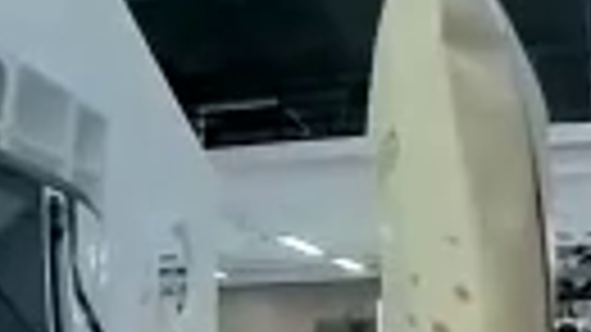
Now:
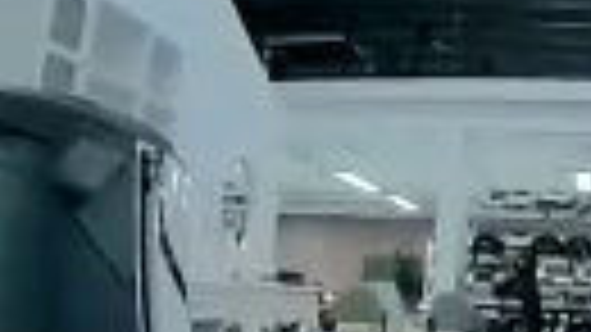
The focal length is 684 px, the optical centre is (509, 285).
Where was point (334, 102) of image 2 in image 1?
[270, 165]
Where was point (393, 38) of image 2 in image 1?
[326, 100]
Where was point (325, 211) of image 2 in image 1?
[270, 279]
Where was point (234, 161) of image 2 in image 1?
[169, 230]
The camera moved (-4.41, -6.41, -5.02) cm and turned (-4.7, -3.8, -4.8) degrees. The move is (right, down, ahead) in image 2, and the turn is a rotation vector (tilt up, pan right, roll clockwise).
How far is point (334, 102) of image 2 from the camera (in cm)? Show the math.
Match in image 1: (270, 165)
Lens distortion: too large to triangulate
Depth by eye ≈ 642.4 cm
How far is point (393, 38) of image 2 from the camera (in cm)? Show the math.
Match in image 1: (326, 100)
Lens distortion: too large to triangulate
Depth by eye ≈ 720.7 cm
